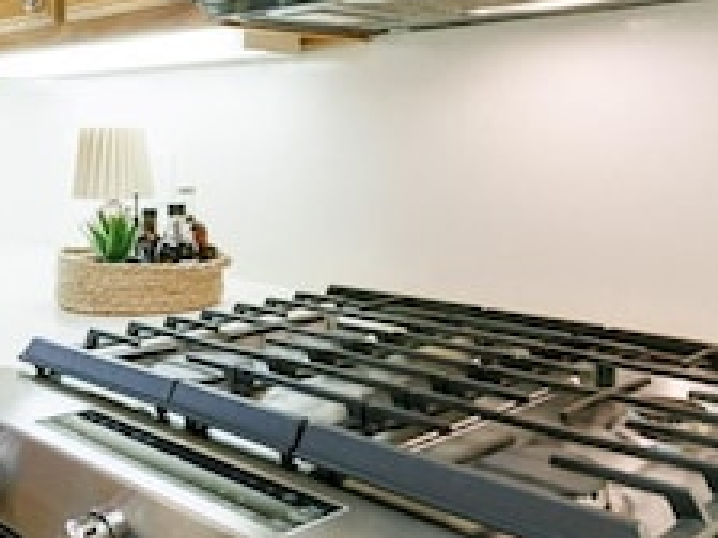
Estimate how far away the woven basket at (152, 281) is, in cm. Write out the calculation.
Edge pixels: (56, 280), (225, 291)
Physical size: about 25.9 cm
Size in the image = sqrt((225 - 56)^2 + (291 - 280)^2) = 169 px
Focal length: about 950 px
Depth = focal length * physical size / size in the image = 950 * 25.9 / 169 = 145.6 cm
